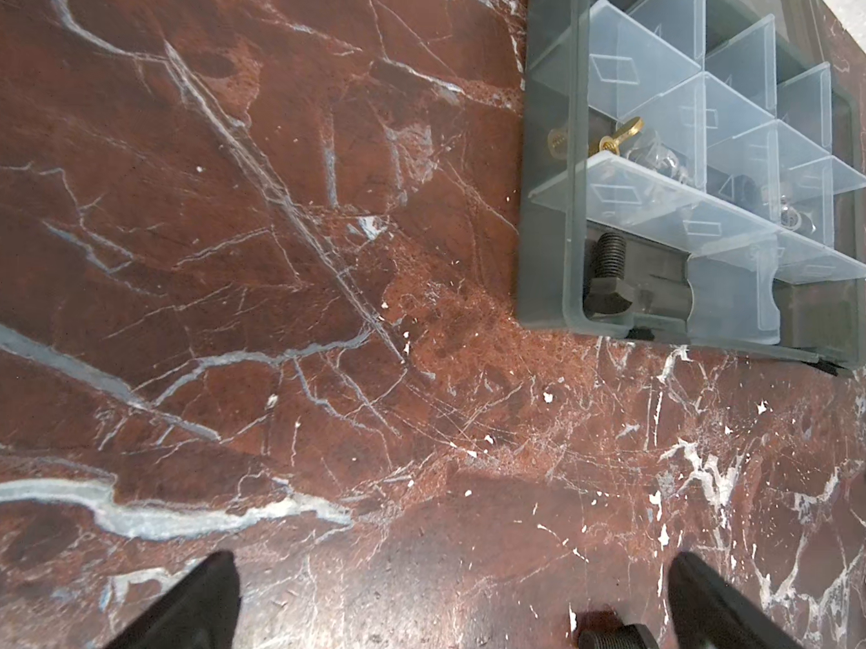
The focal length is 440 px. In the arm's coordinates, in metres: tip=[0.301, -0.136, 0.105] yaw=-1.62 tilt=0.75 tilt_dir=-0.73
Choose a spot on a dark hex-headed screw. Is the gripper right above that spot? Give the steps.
Dark hex-headed screw: at (625, 647)
Spot straight below the gripper: (334, 487)
Error right in the image ≈ 0.151 m
Error up in the image ≈ -0.093 m
Image right, in the arm's axes = (cos(yaw), sin(yaw)) = (cos(-1.62), sin(-1.62)) = (-0.049, -0.999)
Image up, in the arm's axes = (-sin(yaw), cos(yaw)) = (0.999, -0.049)
Move = error right × image right + error up × image up = 0.151 × (-0.049, -0.999) + (-0.093) × (0.999, -0.049) = (-0.100, -0.146) m
New position = tip + move = (0.301, -0.136) + (-0.100, -0.146) = (0.201, -0.282) m
Length of the move = √((-0.100)² + (-0.146)²) = 0.177 m
Lined up (within 0.02 m)? 0.177 ≥ 0.02, so no
